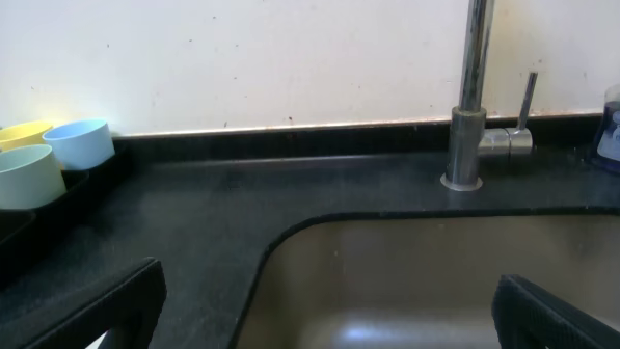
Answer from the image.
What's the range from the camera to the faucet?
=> 38.4 centimetres
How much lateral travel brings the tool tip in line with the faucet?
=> right 16.2 centimetres
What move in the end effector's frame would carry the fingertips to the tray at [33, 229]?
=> left 31.3 centimetres; down 14.9 centimetres; forward 20.4 centimetres
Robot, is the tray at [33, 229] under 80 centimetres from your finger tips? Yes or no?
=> yes
